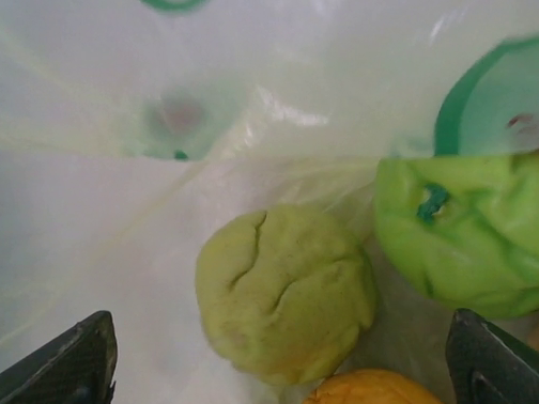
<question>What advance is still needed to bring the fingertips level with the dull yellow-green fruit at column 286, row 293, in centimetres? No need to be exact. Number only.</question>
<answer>4</answer>
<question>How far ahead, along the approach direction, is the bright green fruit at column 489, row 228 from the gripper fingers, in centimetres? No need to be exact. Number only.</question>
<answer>3</answer>
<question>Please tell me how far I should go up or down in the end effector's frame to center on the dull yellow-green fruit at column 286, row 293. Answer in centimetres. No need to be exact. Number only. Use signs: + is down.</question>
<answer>+2</answer>
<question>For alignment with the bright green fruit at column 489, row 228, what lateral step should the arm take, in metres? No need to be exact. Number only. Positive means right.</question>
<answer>+0.06</answer>
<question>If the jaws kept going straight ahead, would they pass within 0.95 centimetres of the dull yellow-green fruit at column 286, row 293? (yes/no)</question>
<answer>No</answer>
